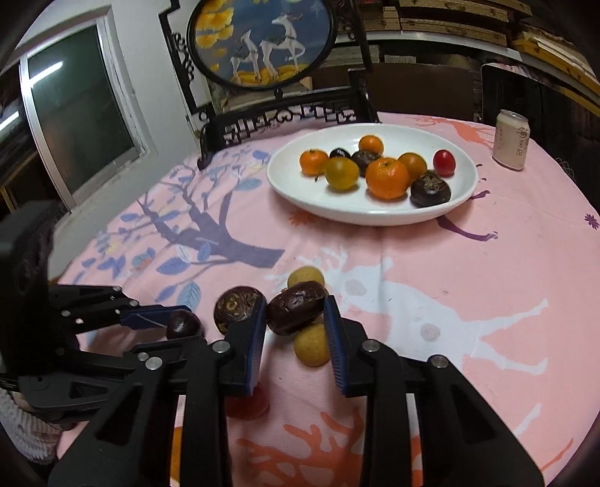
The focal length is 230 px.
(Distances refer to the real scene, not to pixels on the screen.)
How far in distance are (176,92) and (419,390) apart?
159.2cm

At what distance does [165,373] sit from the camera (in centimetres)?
6.1

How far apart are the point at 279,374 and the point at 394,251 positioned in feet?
0.42

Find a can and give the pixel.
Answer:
[512, 141]

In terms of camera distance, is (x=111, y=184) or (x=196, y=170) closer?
(x=196, y=170)

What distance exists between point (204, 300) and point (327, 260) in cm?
11.1

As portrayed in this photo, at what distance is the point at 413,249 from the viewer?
6.94 inches

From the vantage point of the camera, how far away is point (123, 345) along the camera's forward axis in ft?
0.52

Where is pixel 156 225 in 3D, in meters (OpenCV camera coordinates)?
(-0.220, -0.031, 0.314)

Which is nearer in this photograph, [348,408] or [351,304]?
[348,408]

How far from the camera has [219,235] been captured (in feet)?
0.81

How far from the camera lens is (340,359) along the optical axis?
0.247ft

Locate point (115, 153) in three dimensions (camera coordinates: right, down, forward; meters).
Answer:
(-1.040, -0.525, 0.941)

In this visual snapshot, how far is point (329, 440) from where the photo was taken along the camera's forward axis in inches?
3.59

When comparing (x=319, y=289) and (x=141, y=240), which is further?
(x=141, y=240)

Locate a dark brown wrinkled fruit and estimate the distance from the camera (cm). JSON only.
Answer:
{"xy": [296, 306], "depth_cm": 12.1}

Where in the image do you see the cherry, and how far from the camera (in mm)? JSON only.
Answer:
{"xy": [183, 325], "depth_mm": 146}

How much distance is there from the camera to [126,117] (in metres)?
0.90

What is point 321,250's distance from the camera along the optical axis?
19.9 cm

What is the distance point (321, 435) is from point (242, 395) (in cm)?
7.0
